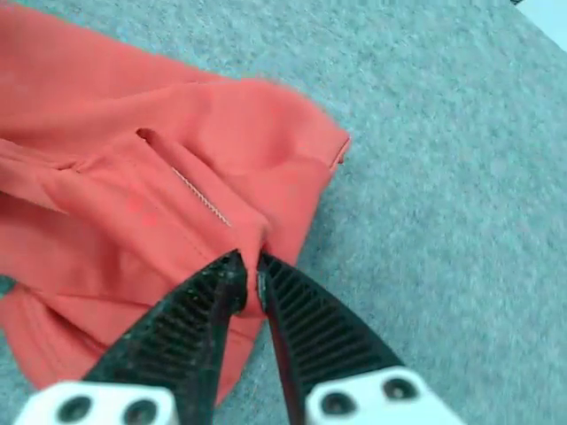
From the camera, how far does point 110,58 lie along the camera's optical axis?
0.22 m

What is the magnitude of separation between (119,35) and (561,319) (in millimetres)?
397

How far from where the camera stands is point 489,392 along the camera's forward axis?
11.70 inches

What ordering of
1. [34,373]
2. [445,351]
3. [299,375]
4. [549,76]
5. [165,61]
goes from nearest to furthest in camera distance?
[299,375], [34,373], [165,61], [445,351], [549,76]

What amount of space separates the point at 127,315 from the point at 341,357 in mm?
147

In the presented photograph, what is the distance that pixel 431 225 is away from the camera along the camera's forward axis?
30.2cm

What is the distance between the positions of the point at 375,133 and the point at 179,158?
0.529 feet

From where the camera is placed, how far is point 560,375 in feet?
1.07

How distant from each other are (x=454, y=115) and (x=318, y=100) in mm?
123

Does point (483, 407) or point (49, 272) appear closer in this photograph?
point (49, 272)

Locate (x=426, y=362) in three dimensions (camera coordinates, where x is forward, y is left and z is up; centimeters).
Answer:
(28.2, -10.3, -10.8)

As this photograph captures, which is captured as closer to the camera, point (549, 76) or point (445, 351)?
point (445, 351)

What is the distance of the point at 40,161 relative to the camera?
7.58 inches

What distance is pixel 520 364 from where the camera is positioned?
312 millimetres

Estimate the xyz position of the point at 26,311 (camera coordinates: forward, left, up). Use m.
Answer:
(0.190, 0.119, -0.049)

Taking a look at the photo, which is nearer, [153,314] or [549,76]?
[153,314]

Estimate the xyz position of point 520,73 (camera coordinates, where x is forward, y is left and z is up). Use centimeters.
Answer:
(36.5, -21.9, 12.1)

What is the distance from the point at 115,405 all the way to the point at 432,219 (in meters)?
0.28

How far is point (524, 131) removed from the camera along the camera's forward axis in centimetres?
35.5

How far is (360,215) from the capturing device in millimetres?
281

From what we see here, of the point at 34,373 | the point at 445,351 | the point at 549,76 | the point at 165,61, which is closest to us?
the point at 34,373

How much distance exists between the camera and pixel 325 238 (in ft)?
0.88

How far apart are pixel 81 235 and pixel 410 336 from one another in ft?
0.72
